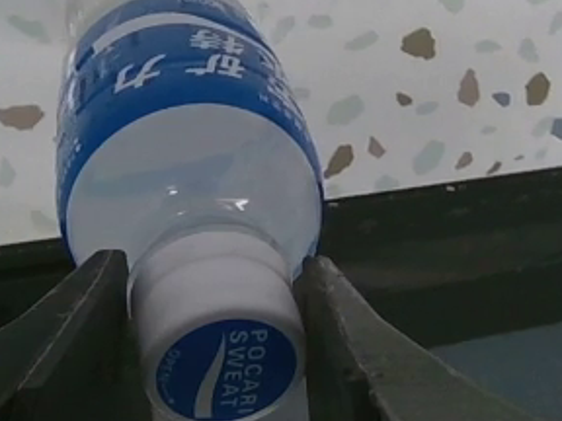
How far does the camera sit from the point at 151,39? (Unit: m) 0.175 m.
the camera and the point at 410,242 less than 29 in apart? Yes.
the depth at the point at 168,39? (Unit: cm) 17.5 cm.
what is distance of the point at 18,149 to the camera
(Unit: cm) 32.4 cm.
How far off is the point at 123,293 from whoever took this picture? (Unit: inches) 5.2 in.
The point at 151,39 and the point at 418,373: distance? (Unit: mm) 114 mm.
